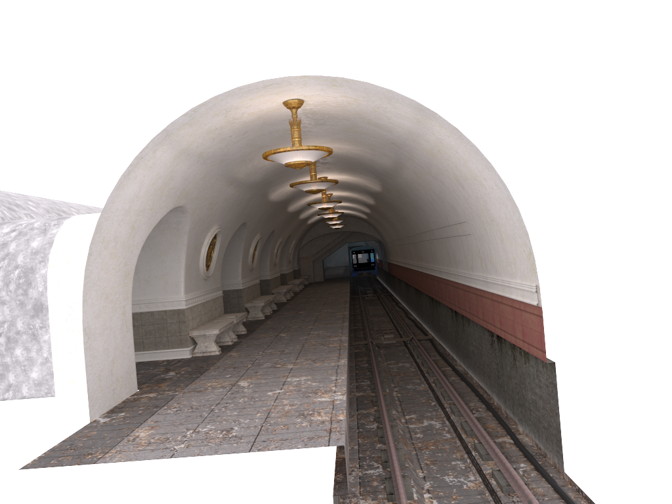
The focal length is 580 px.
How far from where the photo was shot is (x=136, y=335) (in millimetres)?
11511

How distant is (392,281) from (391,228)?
10576 millimetres

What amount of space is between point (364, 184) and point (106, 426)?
11.6m

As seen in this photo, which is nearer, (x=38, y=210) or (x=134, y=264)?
(x=134, y=264)

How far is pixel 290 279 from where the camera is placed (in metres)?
31.1

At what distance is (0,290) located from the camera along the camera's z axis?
29.1 ft

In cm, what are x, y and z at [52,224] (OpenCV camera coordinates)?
(-464, -46, 953)

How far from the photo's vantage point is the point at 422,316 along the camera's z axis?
67.9ft

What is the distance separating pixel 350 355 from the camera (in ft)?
52.4

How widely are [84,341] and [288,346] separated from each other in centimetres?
517

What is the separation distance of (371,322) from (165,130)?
1693 cm

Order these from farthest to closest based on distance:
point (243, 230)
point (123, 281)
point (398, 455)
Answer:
1. point (243, 230)
2. point (123, 281)
3. point (398, 455)

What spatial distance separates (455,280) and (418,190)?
2111 millimetres

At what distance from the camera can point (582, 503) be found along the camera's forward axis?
20.2ft

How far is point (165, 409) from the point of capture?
7.50 metres

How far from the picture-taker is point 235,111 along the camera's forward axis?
26.3 ft

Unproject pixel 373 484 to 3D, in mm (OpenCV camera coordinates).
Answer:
(459, 2830, 7079)

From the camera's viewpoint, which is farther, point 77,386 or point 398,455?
point 77,386

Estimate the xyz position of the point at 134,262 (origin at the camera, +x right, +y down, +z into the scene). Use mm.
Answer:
(-3026, 153, 8756)

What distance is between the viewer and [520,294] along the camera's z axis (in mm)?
7832

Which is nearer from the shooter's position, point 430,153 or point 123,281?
point 123,281

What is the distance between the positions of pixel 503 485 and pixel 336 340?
5.86 metres

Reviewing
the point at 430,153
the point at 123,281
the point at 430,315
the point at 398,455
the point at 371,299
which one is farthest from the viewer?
the point at 371,299
